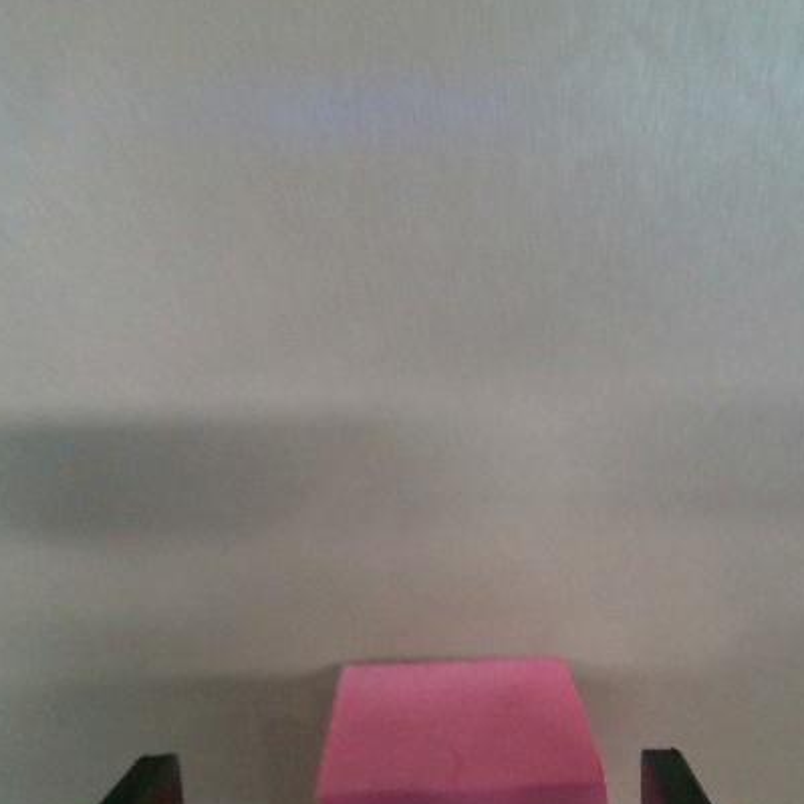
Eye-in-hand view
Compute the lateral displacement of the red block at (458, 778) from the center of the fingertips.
Right 0.9 cm
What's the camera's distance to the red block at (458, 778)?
15.1 cm
